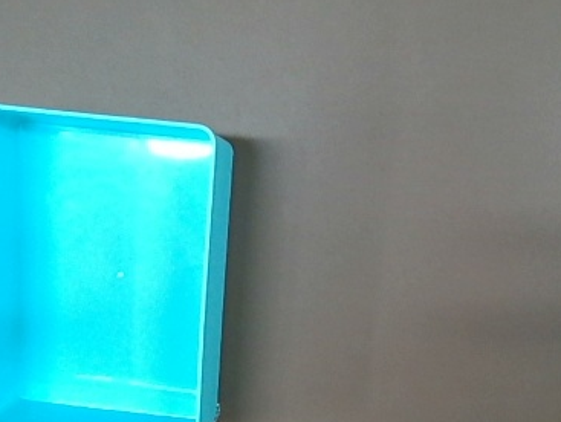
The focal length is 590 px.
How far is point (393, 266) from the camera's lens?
60.1cm

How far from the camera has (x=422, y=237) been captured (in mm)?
594

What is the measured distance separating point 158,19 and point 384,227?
30.2 cm

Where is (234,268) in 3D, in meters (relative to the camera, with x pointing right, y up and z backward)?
(-0.046, -0.061, -0.628)

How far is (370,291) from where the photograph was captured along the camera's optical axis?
1.990 feet

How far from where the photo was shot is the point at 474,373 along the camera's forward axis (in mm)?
594

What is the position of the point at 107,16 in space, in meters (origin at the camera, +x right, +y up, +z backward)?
(-0.166, 0.189, -0.631)

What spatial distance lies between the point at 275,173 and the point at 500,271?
25.1 cm

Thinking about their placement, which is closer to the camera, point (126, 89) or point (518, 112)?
point (518, 112)

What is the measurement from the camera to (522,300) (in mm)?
581

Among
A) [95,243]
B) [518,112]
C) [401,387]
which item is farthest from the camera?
[95,243]

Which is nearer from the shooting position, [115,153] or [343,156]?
[343,156]

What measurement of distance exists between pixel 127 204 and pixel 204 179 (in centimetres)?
8.5

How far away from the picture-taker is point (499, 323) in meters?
0.586

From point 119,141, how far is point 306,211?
202mm

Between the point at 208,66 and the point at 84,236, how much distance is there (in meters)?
0.218

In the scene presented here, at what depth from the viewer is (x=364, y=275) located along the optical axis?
1.989 feet

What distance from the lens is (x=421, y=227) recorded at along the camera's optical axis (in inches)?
23.36

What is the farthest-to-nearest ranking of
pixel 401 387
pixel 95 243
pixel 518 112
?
pixel 95 243, pixel 401 387, pixel 518 112

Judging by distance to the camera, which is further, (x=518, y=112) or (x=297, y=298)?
(x=297, y=298)

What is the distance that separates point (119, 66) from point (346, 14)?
231 mm

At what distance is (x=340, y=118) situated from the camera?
0.600 meters

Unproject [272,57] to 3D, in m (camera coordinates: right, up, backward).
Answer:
(-0.005, 0.150, -0.607)
